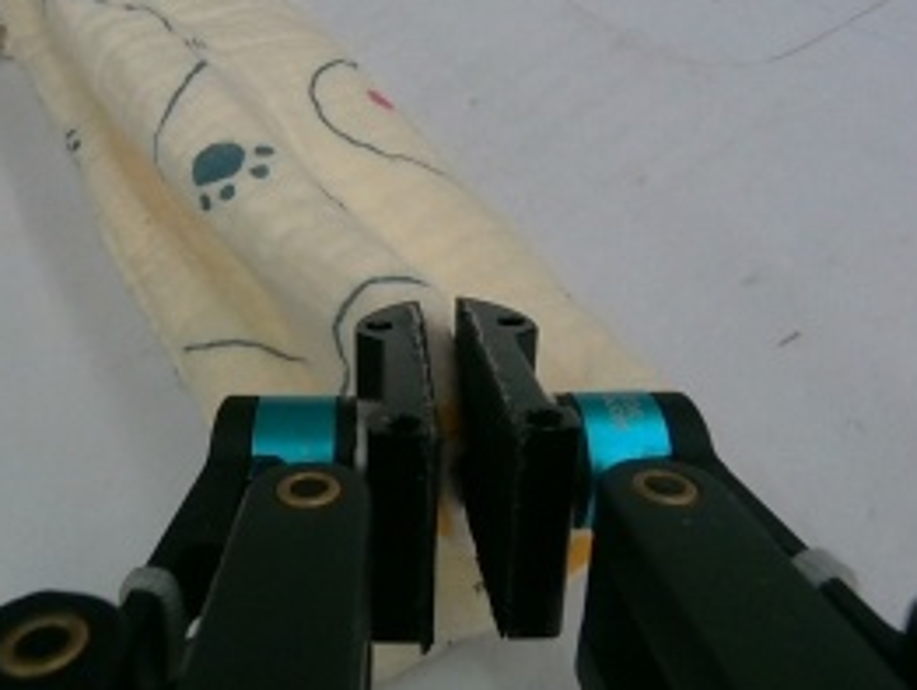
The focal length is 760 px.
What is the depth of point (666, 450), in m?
0.078
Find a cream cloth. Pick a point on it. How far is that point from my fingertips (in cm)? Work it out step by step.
Where the fingertips would meet: pixel (419, 383), depth ~ 11.2 cm
Cream cloth: pixel (292, 218), depth ~ 14.7 cm
Ahead = object depth - fingertip depth = 14.7 - 11.2 = 3.5 cm
Right of the fingertips ~ -2.2 cm
Down from the fingertips ~ -3.0 cm
Distance = sqrt(ahead**2 + right**2 + down**2) = sqrt(3.5**2 + (-2.2)**2 + (-3.0)**2) = 5.1 cm
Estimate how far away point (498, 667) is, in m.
0.120
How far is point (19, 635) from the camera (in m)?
0.054
